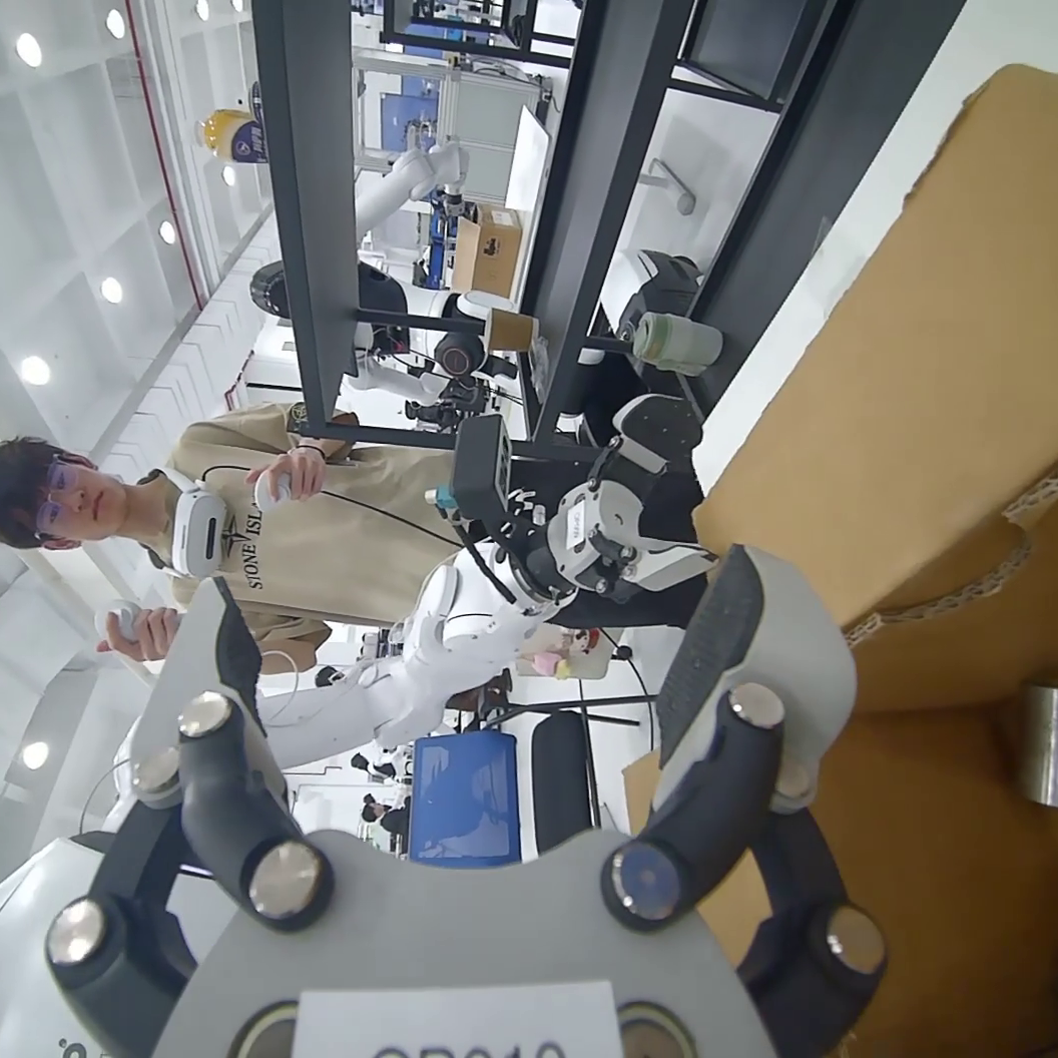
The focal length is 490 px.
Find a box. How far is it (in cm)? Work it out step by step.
Position in the image: (488, 247)
Opposite edges: (482, 292), (492, 206)
Apparent size = √((492 - 482)² + (292 - 206)²) = 87 px
True size ≈ 28.1 cm
Distance = focal length · true size / apparent size = 490 · 28.1 / 87 = 158.3 cm
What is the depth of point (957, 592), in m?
0.153
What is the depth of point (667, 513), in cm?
91.1
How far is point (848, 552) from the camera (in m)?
0.165
